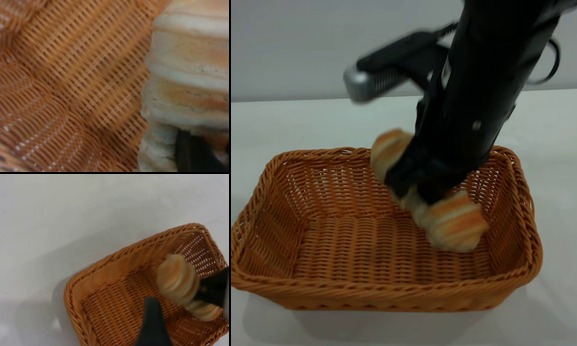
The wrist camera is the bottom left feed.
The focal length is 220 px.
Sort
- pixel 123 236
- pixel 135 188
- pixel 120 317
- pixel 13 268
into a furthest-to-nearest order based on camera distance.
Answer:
pixel 135 188 > pixel 123 236 > pixel 120 317 > pixel 13 268

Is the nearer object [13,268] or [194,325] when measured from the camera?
[13,268]

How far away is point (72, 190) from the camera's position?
445 millimetres

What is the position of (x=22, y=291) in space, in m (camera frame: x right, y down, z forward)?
(-0.157, 0.048, 0.367)

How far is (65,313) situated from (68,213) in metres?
0.189

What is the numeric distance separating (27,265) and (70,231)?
102 millimetres

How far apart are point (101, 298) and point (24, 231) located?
0.599 feet

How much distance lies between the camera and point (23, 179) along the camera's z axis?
414mm

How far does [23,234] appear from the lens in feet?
1.283

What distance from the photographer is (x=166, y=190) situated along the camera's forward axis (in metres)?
0.532

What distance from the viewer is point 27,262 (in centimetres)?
38.1

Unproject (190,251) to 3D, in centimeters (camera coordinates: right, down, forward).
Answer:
(14.9, -2.3, 44.9)

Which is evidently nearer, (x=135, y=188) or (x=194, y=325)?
(x=194, y=325)

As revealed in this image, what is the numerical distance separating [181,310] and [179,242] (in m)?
0.137

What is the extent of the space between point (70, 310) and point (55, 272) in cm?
11.6

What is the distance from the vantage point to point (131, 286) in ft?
1.409

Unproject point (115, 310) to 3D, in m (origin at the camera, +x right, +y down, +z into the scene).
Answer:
(-0.004, 0.089, 0.405)

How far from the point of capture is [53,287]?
0.386 meters

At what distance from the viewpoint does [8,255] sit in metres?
0.373

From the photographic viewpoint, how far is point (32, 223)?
401 mm

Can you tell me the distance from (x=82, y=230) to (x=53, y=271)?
100 millimetres

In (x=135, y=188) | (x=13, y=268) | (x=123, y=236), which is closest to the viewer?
(x=13, y=268)

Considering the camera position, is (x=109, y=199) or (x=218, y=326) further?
(x=109, y=199)
